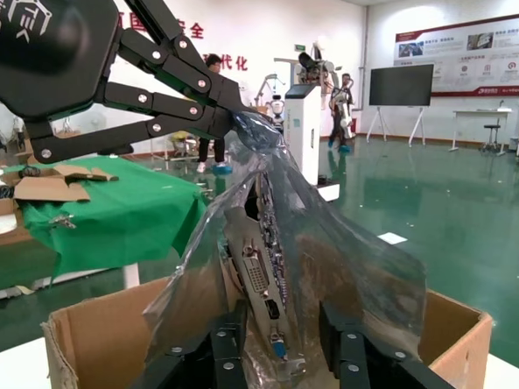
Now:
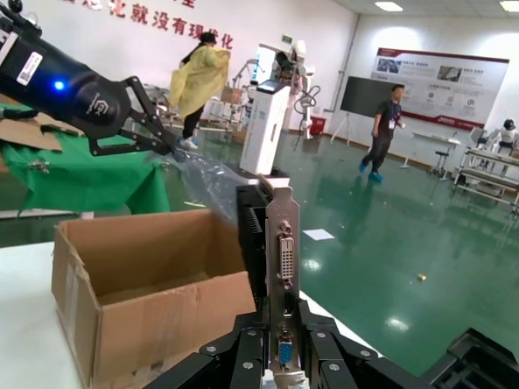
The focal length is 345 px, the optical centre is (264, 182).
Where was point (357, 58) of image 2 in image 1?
[375, 50]
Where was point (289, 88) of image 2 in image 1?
[319, 88]
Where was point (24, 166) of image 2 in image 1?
[45, 226]
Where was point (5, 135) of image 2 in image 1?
[25, 194]
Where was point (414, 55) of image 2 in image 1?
[436, 32]
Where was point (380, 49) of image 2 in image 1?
[397, 35]
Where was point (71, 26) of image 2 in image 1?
hidden
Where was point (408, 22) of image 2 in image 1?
[421, 0]
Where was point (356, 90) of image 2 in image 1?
[382, 82]
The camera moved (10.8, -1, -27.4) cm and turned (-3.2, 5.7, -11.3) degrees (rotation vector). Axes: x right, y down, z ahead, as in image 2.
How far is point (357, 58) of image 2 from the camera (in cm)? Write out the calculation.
Match in image 1: (375, 50)
Lens distortion: small
Corrected for the turn = (375, 50) rotated by (3.2, -5.7, 11.3) degrees = (365, 53)
Parallax in x = 365 − 357 = 8 px, too small to triangulate
Depth ≈ 736.1 cm
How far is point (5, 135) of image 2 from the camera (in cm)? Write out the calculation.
Match in image 1: (25, 194)
Lens distortion: small
Corrected for the turn = (25, 194) rotated by (3.2, -5.7, 11.3) degrees = (-26, 120)
Parallax in x = -26 − 5 = -31 px
Pixels from centre = -26 − 264 = -290 px
Depth = (focal length × move right − pixels from centre × move ahead) ÷ parallax = (345 × 10.8 − (-290) × (-27.4)) ÷ (-31) = (3726 − 7946) ÷ (-31) = -4220 ÷ (-31) = 136.1 cm
